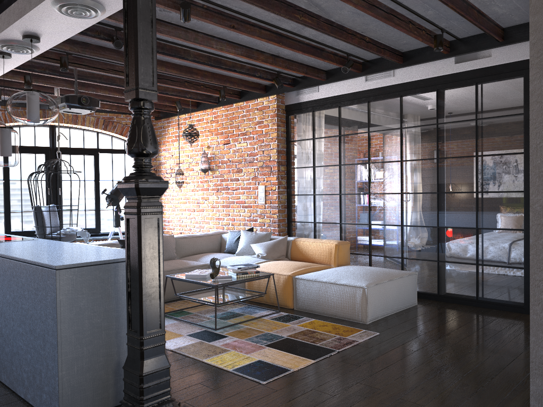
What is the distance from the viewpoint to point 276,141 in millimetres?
6497

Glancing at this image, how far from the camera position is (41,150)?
782 cm

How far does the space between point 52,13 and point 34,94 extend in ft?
2.10

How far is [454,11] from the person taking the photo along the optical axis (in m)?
4.01

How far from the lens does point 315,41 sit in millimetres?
4692

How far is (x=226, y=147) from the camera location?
23.6 ft

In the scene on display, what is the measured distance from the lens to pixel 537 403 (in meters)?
1.09

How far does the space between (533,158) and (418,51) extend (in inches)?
170

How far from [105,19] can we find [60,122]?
4.47 meters

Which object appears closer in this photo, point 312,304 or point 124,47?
point 124,47

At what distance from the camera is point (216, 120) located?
24.1 ft

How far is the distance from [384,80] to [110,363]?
4.35 m

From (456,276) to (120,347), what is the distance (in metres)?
3.70

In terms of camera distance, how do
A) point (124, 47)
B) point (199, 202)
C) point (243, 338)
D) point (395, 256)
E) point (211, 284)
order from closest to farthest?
point (124, 47)
point (243, 338)
point (211, 284)
point (395, 256)
point (199, 202)

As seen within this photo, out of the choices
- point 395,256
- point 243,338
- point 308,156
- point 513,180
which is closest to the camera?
point 243,338

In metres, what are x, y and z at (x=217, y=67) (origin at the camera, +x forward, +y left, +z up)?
(5.22, 0.60, 1.55)

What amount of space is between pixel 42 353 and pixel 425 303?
3833 mm

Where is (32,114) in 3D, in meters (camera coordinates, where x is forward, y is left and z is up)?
(3.46, 1.76, 0.68)

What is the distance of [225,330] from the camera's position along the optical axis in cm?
412

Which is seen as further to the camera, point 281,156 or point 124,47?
point 281,156

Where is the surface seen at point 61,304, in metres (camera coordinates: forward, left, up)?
(2.41, 1.08, -0.50)

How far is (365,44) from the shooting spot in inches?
180

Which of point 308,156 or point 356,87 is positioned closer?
point 356,87
